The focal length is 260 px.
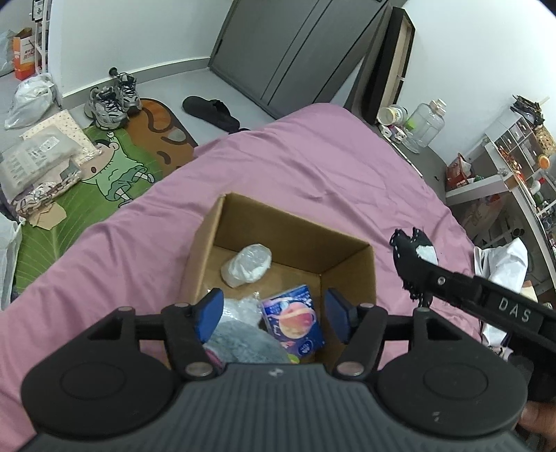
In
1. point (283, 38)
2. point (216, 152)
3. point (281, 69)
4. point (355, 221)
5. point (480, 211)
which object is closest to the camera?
point (216, 152)

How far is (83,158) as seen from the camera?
68.4 cm

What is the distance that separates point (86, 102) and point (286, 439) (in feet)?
4.027

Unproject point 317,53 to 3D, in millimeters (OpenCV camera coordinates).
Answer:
(199, -827, 987)

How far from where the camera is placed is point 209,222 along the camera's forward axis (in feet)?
0.673

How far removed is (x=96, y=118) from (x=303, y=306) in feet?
3.336

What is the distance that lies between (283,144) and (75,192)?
27.16 inches

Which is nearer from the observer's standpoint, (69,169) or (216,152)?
(216,152)

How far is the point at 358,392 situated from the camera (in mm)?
50

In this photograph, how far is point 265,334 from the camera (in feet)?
0.549

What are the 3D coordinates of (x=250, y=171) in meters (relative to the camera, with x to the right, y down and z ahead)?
(-0.033, -0.083, 0.348)

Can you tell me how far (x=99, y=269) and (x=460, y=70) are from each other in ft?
4.060

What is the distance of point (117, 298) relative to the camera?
0.201 m

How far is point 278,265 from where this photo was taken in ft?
0.967

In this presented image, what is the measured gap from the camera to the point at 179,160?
884 mm

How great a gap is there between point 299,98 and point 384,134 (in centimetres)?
60.1

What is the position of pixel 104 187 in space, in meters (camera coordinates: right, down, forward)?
(-0.548, -0.142, 0.699)

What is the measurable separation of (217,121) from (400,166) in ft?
2.631

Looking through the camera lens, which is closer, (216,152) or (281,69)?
(216,152)

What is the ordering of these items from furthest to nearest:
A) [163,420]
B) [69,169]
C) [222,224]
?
1. [69,169]
2. [222,224]
3. [163,420]

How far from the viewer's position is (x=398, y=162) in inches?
22.60

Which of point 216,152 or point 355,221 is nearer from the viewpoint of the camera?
point 216,152

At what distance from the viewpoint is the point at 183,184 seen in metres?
0.296
